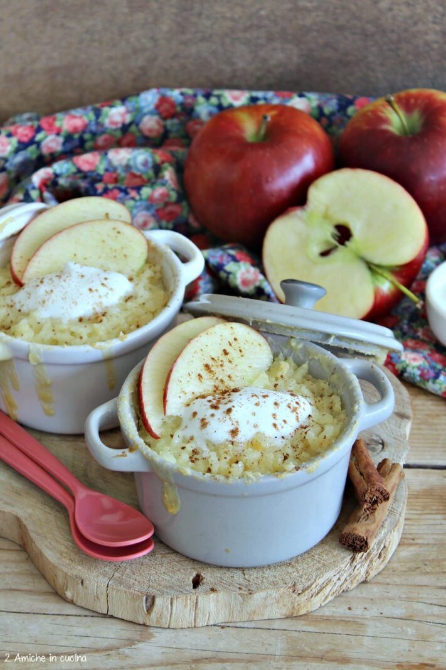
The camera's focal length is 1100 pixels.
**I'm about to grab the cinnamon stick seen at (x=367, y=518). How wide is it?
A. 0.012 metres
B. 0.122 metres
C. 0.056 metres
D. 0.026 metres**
A

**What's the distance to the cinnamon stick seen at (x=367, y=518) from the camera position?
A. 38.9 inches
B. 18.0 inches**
B

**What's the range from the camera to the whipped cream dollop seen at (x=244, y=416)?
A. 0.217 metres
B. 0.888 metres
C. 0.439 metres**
C

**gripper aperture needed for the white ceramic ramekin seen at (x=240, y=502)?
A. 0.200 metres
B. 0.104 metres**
B

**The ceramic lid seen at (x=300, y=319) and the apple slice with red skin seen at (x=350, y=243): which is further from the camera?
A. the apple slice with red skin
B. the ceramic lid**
A

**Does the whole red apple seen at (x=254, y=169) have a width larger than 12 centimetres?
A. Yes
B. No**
B

